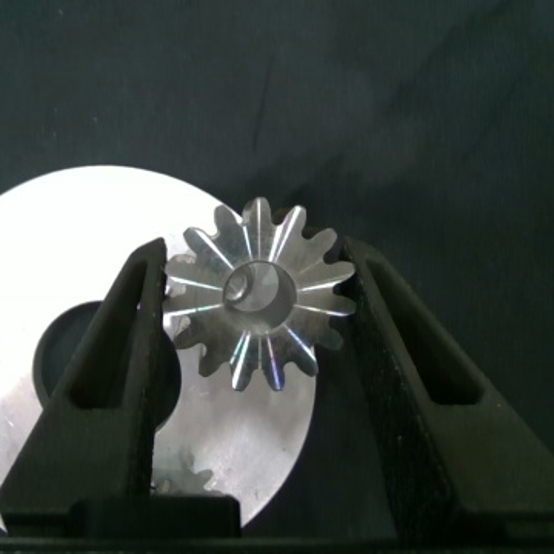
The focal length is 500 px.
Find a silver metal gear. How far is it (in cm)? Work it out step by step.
Location: (251, 305)
Edges: (260, 199), (260, 368)
Size in the image = 368 − 199 = 169 px
Actual size ≈ 3.6 cm
Distance from the camera = focal length × actual size ÷ size in the image = 500 × 3.6 ÷ 169 = 10.7 cm
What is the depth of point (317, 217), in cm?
16.0
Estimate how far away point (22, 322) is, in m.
0.16
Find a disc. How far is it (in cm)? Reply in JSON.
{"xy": [33, 259], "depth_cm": 16.2}
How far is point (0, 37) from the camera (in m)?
0.16
